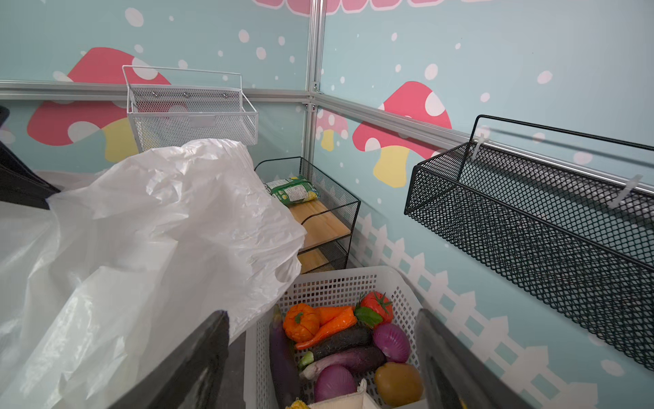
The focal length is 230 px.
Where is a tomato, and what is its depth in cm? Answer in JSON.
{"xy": [375, 300], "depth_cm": 52.3}
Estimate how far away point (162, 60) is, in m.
0.539
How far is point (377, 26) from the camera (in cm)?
54.8
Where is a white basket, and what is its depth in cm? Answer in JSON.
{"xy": [207, 105], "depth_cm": 60.5}
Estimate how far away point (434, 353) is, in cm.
8.0
